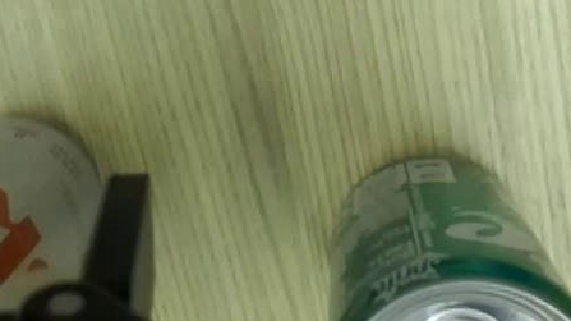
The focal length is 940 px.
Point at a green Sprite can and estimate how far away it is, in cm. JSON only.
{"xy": [463, 290], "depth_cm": 18.0}
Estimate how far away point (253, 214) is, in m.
0.291
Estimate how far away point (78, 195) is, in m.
0.265
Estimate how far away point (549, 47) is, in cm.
27.1
